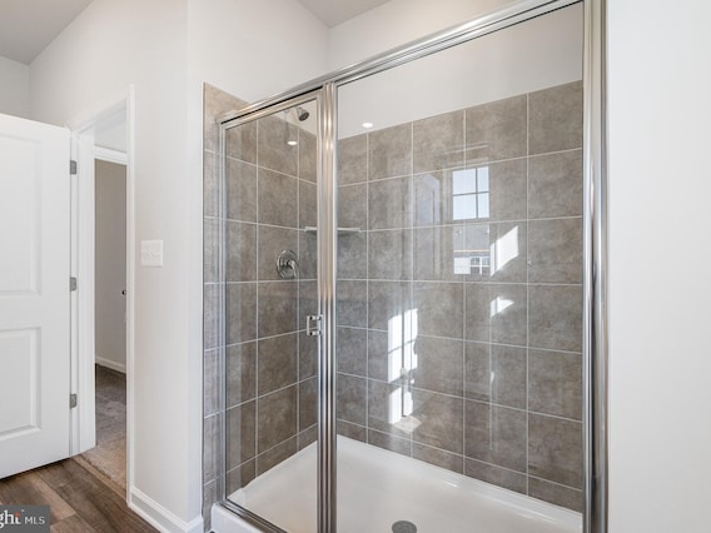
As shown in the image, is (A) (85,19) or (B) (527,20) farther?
(A) (85,19)

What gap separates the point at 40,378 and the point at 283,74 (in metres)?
2.26

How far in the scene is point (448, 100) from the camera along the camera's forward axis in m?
1.59

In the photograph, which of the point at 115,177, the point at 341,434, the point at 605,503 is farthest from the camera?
the point at 115,177

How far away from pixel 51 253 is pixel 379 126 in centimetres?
205

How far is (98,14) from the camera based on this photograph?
2127 mm

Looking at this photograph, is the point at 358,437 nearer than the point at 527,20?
No

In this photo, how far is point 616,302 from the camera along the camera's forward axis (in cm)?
73

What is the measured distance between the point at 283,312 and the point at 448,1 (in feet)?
6.03

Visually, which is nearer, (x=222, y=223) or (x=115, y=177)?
(x=222, y=223)

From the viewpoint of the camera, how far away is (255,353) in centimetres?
169

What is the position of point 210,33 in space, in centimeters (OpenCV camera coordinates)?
(-66, -106, 169)

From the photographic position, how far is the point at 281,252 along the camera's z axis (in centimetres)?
163

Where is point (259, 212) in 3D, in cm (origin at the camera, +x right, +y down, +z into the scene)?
(-43, -25, 168)

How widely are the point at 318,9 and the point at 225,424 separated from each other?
2.41 meters

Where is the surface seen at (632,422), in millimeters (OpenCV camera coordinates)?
(538, 302, 701)

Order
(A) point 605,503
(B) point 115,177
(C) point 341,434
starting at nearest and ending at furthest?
1. (A) point 605,503
2. (C) point 341,434
3. (B) point 115,177

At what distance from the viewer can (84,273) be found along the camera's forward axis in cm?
235

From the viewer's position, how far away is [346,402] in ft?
4.98

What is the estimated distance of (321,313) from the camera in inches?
56.7

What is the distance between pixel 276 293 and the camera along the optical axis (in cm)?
164

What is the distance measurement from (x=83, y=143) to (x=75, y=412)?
1677 millimetres

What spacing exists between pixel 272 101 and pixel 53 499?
7.28 ft
